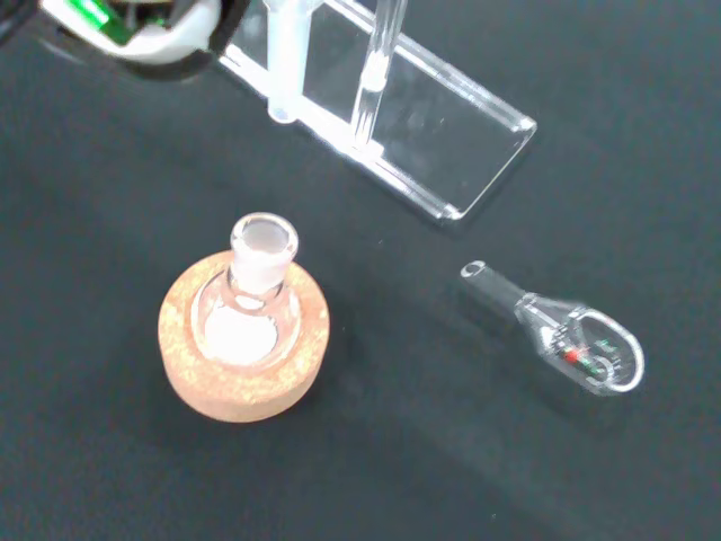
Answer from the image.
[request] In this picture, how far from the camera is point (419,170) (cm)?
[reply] 41.8
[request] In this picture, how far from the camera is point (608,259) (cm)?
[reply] 41.1
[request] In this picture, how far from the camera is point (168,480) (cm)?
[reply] 31.0
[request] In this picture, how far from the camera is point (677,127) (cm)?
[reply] 47.4
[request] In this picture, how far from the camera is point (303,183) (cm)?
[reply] 40.0
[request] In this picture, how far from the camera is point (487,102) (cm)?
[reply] 45.4
